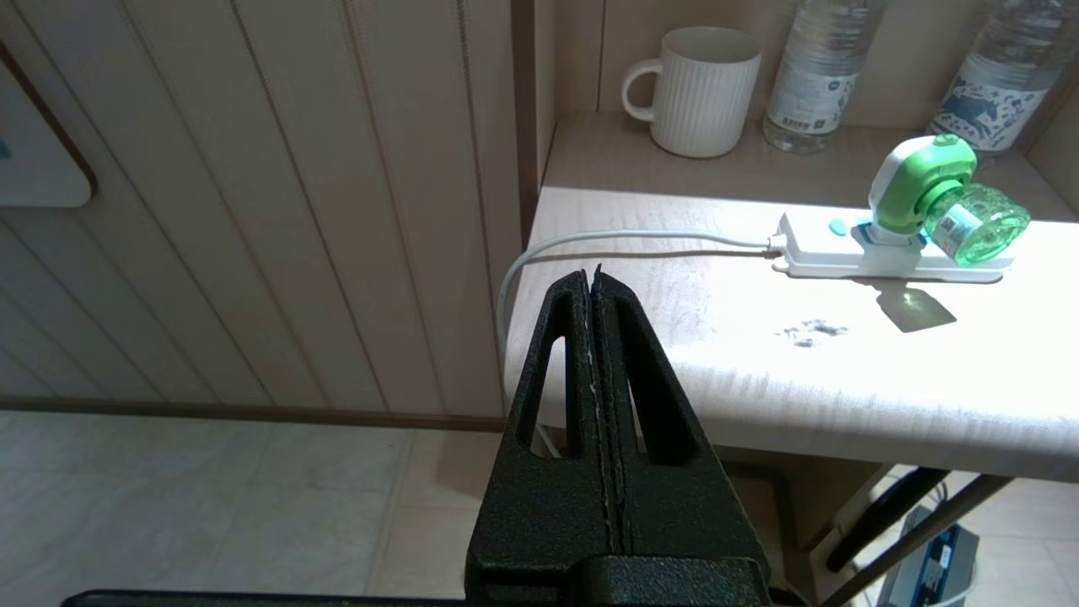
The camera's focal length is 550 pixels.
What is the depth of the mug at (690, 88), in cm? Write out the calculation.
Real span ≈ 11.7 cm
Edge pixels: (627, 72), (748, 103)
Span in pixels = √((748 − 627)² + (103 − 72)²) = 125 px
Distance = focal length × real span ÷ span in pixels = 550 × 11.7 ÷ 125 = 51.5 cm
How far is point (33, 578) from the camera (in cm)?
110.6
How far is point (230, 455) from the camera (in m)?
1.291
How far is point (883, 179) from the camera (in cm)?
37.3
